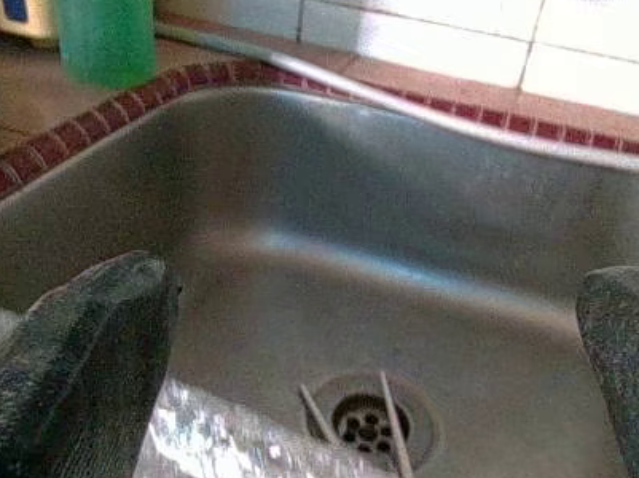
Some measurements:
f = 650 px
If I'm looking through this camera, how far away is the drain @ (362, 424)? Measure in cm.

41.9

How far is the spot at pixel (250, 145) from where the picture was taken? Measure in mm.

488

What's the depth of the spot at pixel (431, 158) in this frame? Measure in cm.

46.3

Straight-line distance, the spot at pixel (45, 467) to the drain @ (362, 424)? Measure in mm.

376

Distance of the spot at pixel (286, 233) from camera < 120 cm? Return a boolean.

True

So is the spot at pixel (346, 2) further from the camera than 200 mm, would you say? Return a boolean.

True

